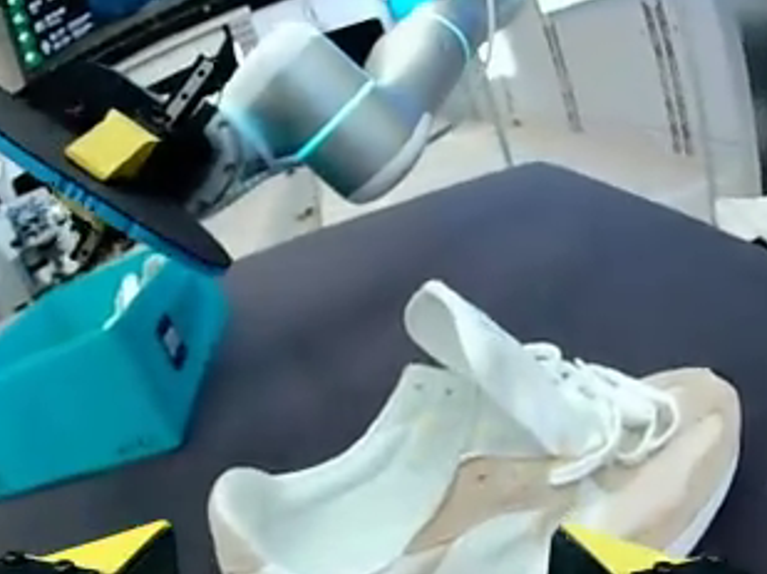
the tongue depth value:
7 in
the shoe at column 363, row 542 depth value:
9 in
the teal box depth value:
17 in
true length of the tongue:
4 in
